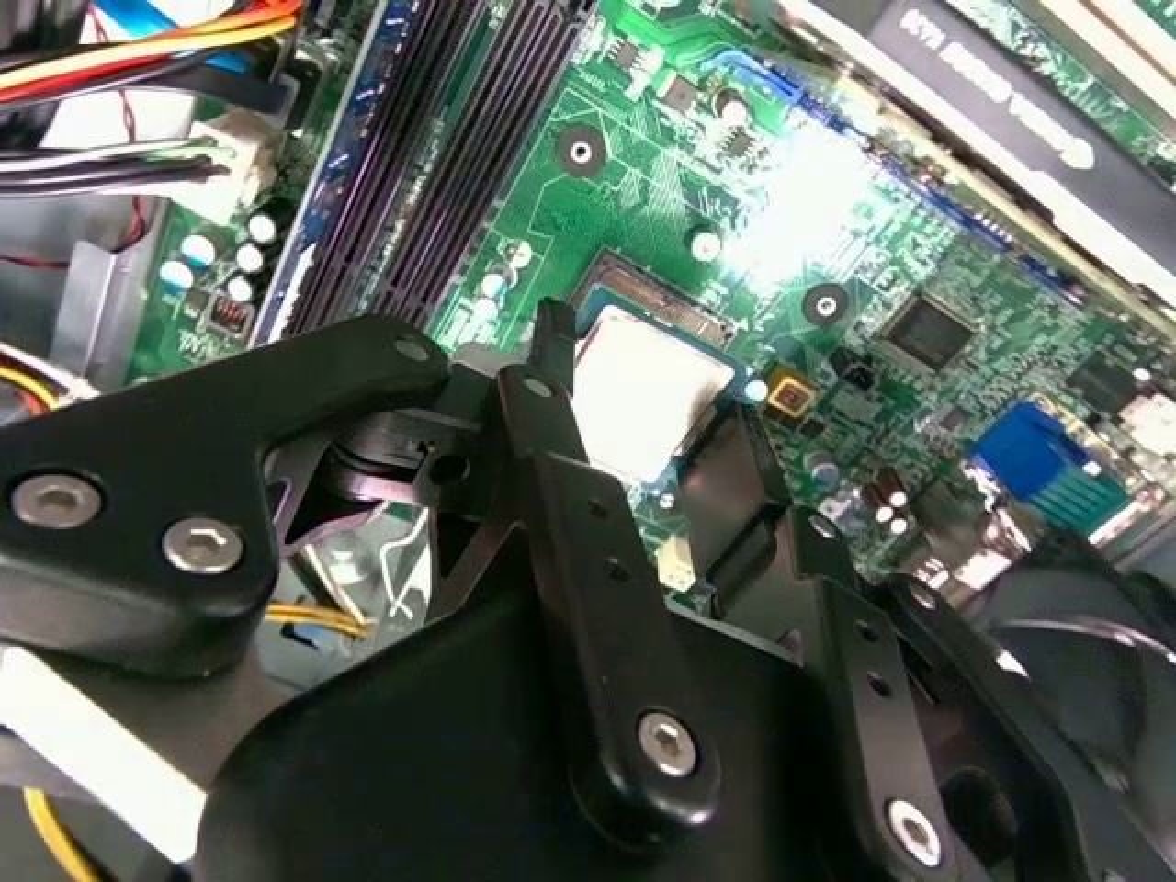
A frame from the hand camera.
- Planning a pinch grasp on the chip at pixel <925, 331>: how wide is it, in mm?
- Close to 15 mm.
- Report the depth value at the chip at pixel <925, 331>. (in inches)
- It's 7.6 in away.
